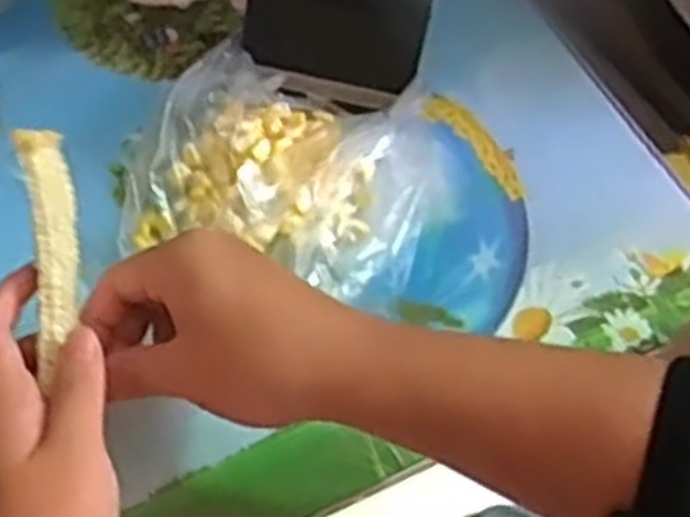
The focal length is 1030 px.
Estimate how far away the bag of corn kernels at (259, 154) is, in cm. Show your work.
Endpoints: (134, 139), (429, 200)
True size ≈ 16.2 cm
Apparent size = √((429 − 134)² + (200 − 139)²) = 301 px
Depth = focal length × true size / apparent size = 1030 × 16.2 / 301 = 55.4 cm
